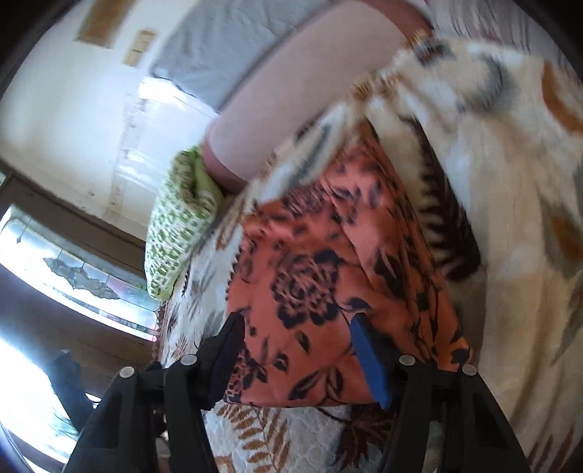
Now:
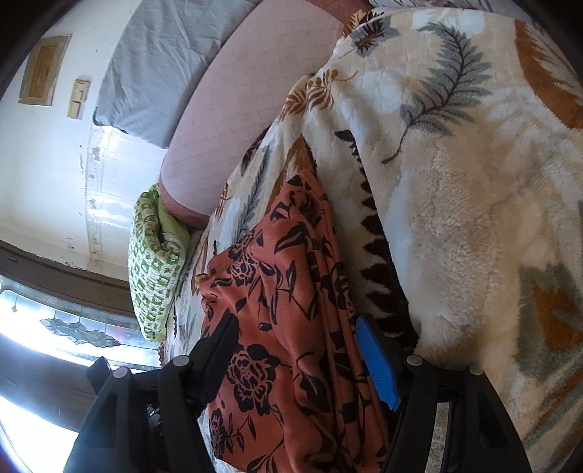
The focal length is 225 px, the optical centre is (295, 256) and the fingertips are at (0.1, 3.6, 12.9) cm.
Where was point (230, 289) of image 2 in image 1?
[287, 223]
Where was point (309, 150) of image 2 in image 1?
[373, 127]
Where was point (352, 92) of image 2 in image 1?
[416, 91]
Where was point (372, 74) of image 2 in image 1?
[432, 82]
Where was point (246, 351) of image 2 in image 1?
[310, 255]
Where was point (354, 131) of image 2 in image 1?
[419, 114]
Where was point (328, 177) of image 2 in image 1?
[390, 146]
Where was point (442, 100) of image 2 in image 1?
[485, 109]
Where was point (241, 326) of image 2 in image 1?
[303, 245]
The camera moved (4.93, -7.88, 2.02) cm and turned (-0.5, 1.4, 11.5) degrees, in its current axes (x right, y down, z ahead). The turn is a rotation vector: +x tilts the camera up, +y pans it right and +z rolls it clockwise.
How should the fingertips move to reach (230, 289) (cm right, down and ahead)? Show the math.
In image 1: (287, 223)
Lens distortion: small
Without the rotation = (287, 223) rotated by (0.5, -1.4, -11.5) degrees = (275, 224)
Parallax in y = 224 − 289 = -65 px
Pixels from centre = 224 − 256 = -32 px
Depth = (focal length × move down − pixels from centre × move ahead) / parallax = (225 × (-7.88) − (-32) × 2.02) / (-65) = (-1773 − (-64.64)) / (-65) = -1708.36 / (-65) = 26.3 cm
Right of the camera ≈ -7.9 cm
Down from the camera ≈ 4.1 cm
From the fingertips = (right, down, depth) − fingertips = (-7.9, 4.1, 26.3) − (0.1, 3.6, 12.9) = (-8.0, 0.5, 13.4) cm
Would the fingertips close on that exact spot? no
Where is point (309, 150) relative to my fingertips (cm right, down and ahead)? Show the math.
In image 1: (373, 127)
Lens distortion: too large to triangulate
Depth by eye ≈ 25.7 cm
Right of the camera ≈ 1.8 cm
Down from the camera ≈ -13.2 cm
From the fingertips = (right, down, depth) − fingertips = (1.8, -13.2, 25.7) − (0.1, 3.6, 12.9) = (1.7, -16.8, 12.8) cm
Would the fingertips close on that exact spot? no
